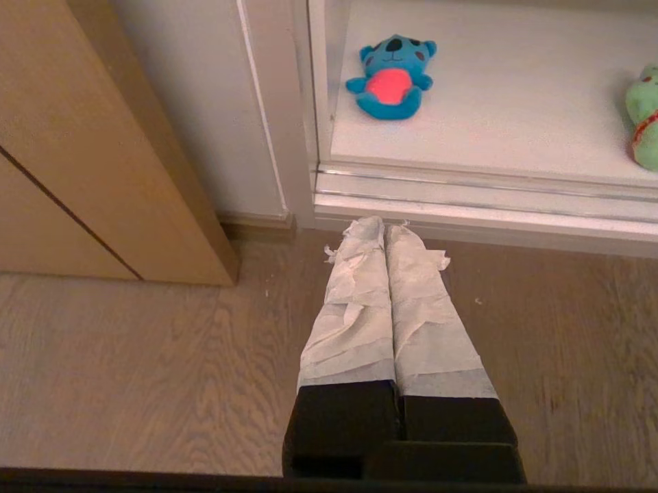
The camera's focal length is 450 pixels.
Q: Tell me how far into the scene pixel (94, 389) sits, measured from the camera.
A: I'd estimate 67.6 cm.
Q: Compute the depth of pixel (626, 177) in camera coordinates.
A: I'd estimate 73.4 cm.
Q: What's the camera's distance to pixel (197, 424)?
A: Depth: 65.3 cm.
Q: How far into the scene is pixel (239, 31), counting from the camera?
A: That's 42.7 cm.
Q: Next, the distance between pixel (556, 253) and pixel (128, 132).
A: I'd say 68.9 cm.
